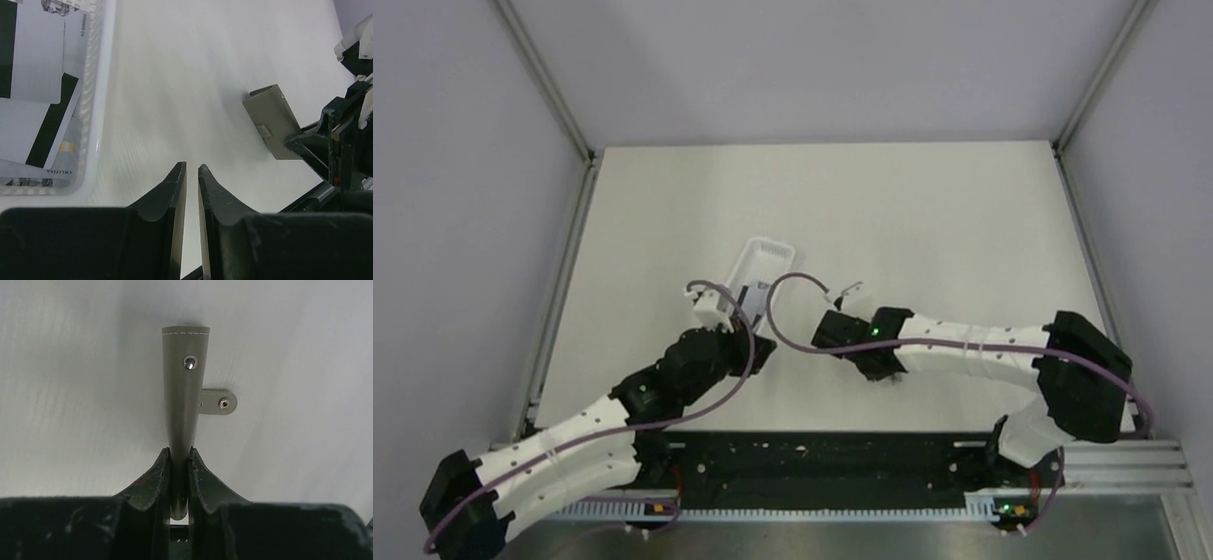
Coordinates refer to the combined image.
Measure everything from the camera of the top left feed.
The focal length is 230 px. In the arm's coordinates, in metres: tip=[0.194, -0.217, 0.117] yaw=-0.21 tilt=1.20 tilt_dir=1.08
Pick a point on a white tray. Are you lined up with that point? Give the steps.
White tray: at (100, 117)
Spot straight below the gripper: (134, 178)
Offset right in the picture ≈ -0.041 m
Offset up in the picture ≈ 0.054 m
Picture right, in the arm's axes = (cos(yaw), sin(yaw)) = (cos(-0.21), sin(-0.21)) = (0.978, -0.208)
Picture up, in the arm's axes = (-sin(yaw), cos(yaw)) = (0.208, 0.978)
Move = offset right × picture right + offset up × picture up = -0.041 × (0.978, -0.208) + 0.054 × (0.208, 0.978) = (-0.029, 0.061) m
Goal = tip + move = (0.194, -0.217) + (-0.029, 0.061) = (0.165, -0.156) m
Distance to move = √((-0.029)² + 0.061²) = 0.068 m
Lined up (within 0.02 m)? 0.068 ≥ 0.02, so no
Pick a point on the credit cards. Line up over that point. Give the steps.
Credit cards: at (41, 87)
Spot straight below the gripper: (134, 178)
Offset right in the picture ≈ -0.091 m
Offset up in the picture ≈ 0.074 m
Picture right, in the arm's axes = (cos(yaw), sin(yaw)) = (cos(-0.21), sin(-0.21)) = (0.978, -0.208)
Picture up, in the arm's axes = (-sin(yaw), cos(yaw)) = (0.208, 0.978)
Move = offset right × picture right + offset up × picture up = -0.091 × (0.978, -0.208) + 0.074 × (0.208, 0.978) = (-0.074, 0.091) m
Goal = tip + move = (0.194, -0.217) + (-0.074, 0.091) = (0.120, -0.126) m
Distance to move = √((-0.074)² + 0.091²) = 0.117 m
Lined up before moving (within 0.02 m)? 0.117 ≥ 0.02, so no
